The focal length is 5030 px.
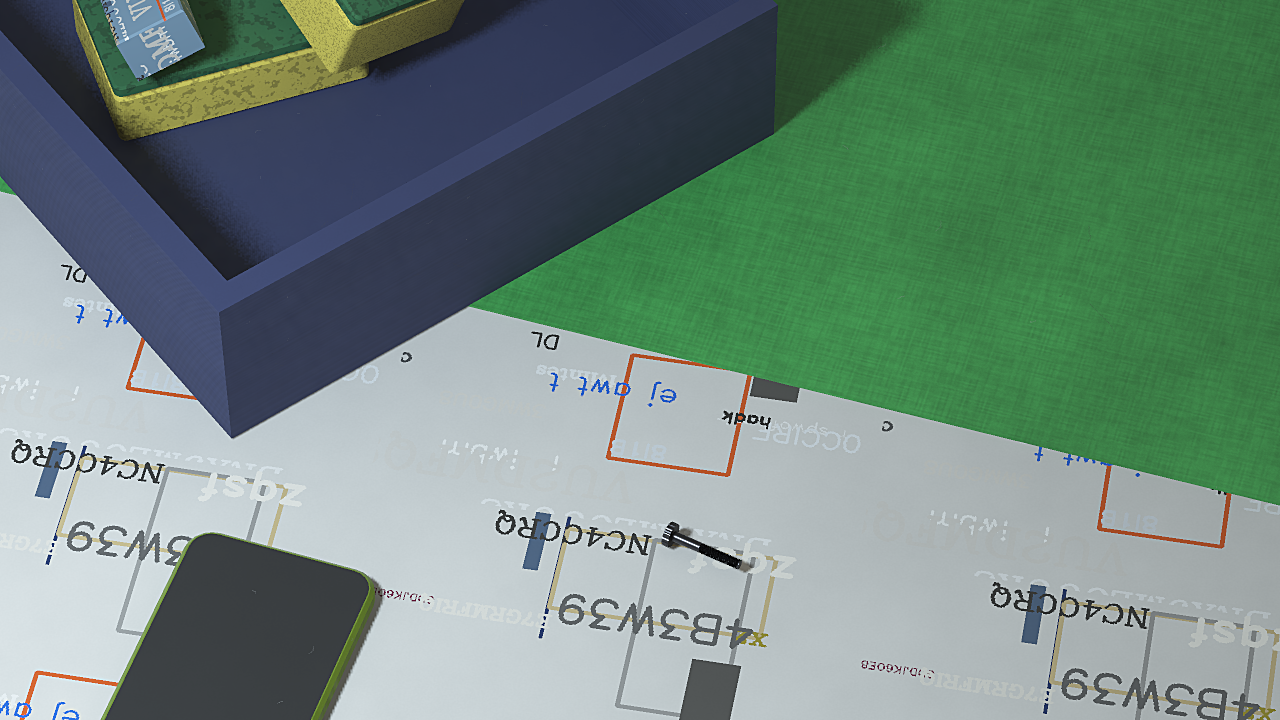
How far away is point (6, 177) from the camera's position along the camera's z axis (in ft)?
6.53

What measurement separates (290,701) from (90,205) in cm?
22.1

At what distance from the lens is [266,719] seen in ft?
5.97

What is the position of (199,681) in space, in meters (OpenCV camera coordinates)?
(-0.160, 0.117, 1.832)

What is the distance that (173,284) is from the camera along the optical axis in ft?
6.17

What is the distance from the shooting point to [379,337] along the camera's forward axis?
1.93m

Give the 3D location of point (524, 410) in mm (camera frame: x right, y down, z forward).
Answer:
(-44, 19, 1922)

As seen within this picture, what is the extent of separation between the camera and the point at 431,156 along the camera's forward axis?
2.00m

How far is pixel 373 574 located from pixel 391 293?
0.11 m

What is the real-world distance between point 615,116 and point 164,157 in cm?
19.2

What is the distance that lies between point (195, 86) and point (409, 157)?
0.09 metres

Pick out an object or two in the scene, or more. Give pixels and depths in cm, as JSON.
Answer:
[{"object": "bolt", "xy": [696, 546], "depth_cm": 187.3}]

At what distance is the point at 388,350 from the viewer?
1939mm

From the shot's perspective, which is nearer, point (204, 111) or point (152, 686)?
point (152, 686)

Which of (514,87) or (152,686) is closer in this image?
(152,686)

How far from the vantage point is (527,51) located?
2034mm

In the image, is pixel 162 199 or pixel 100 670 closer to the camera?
pixel 100 670

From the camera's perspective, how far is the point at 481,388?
1929 mm
